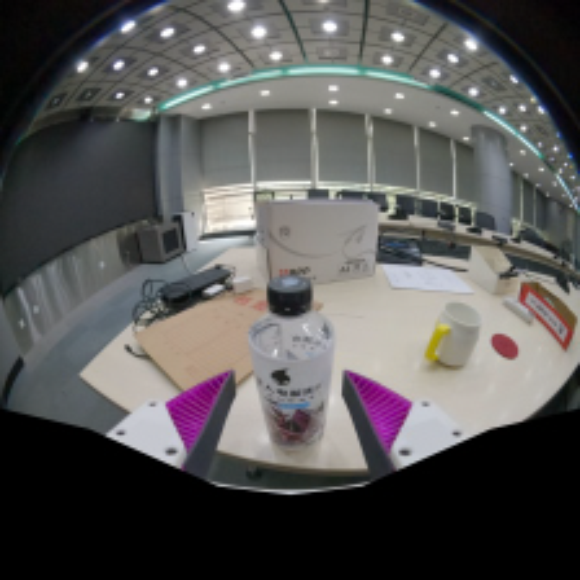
Hey, how wide's the bottle? Tell me briefly. For the bottle, the width is 0.054 meters.
Figure out whether the white mug or the bottle is nearer the camera. Use a full sentence. Checking the bottle against the white mug, the one with less depth is the bottle.
Can you estimate how far the bottle at (293, 345) is from the white mug at (457, 335)? Use a full sentence. The distance separating the white mug at (457, 335) and the bottle at (293, 345) is roughly 0.284 meters.
